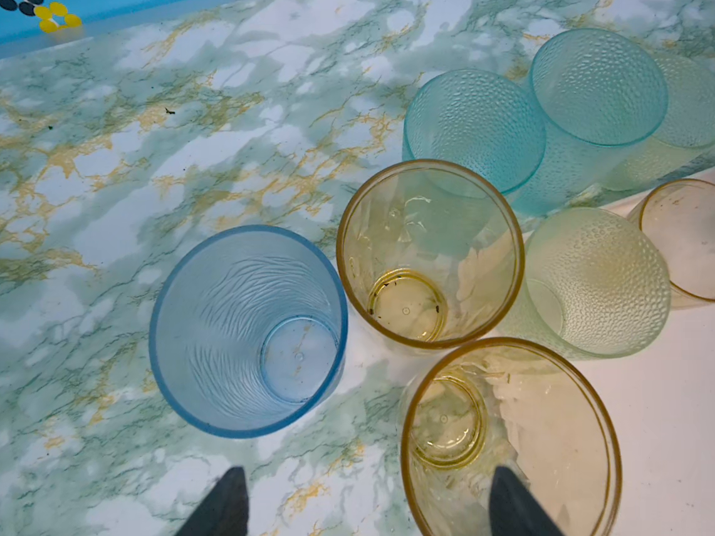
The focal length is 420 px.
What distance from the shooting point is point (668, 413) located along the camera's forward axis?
0.960ft

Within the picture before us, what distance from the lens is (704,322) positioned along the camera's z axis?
30.8 cm

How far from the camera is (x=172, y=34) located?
39.9 centimetres

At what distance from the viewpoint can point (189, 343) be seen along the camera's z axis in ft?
0.682

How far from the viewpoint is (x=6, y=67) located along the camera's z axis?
0.392 meters

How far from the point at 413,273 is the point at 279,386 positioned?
4.89 inches

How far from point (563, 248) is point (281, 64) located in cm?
29.5

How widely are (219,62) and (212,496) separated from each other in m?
0.390

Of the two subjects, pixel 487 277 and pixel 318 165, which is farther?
pixel 318 165

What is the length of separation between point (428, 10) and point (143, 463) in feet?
1.416

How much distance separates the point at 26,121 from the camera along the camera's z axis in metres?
0.375

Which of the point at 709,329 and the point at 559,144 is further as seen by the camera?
the point at 709,329

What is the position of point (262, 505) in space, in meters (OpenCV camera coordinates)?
(-0.062, 0.146, 0.287)

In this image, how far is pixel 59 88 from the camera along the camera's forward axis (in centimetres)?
38.4

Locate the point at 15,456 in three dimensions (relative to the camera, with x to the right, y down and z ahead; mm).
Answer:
(-233, 120, 299)

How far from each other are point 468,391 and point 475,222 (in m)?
0.132

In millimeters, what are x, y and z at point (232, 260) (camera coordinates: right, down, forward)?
(-61, -4, 210)

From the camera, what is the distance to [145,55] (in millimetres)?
392

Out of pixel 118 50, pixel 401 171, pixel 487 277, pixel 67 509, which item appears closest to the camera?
pixel 401 171

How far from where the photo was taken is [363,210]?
0.204 metres

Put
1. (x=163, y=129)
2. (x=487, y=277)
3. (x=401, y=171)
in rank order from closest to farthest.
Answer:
1. (x=401, y=171)
2. (x=487, y=277)
3. (x=163, y=129)

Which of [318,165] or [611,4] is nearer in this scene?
[318,165]

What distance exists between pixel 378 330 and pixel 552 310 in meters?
0.098
